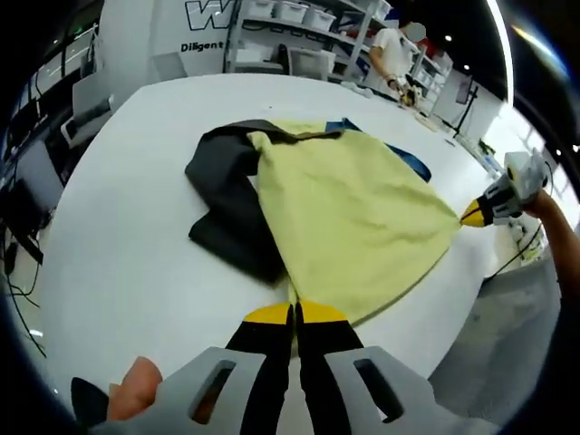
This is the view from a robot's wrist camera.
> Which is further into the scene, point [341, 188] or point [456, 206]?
Point [456, 206] is more distant.
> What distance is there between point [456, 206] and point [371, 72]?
About 1443 mm apart.
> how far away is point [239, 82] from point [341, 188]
Around 679 mm.
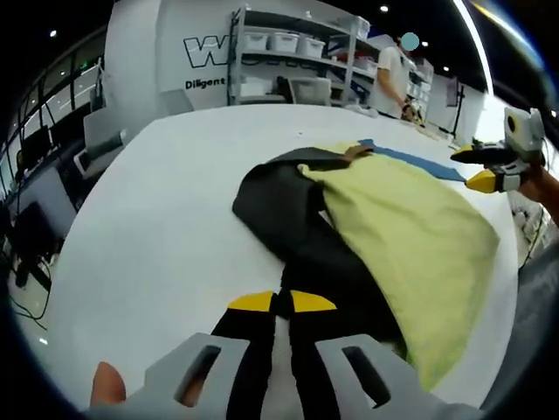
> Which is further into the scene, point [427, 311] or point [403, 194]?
Point [403, 194] is more distant.
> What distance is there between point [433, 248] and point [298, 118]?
About 577 mm apart.
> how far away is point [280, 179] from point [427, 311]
Around 199 mm.
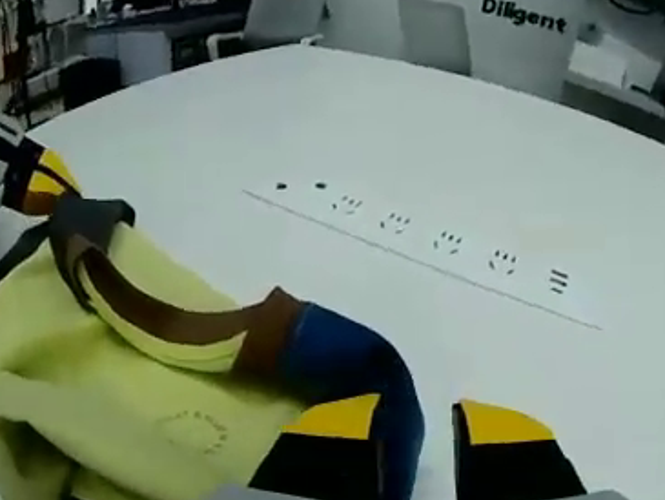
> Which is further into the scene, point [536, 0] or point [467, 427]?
Point [536, 0] is more distant.
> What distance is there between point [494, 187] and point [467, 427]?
About 300 mm apart.
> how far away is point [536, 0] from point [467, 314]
Around 2341 mm.
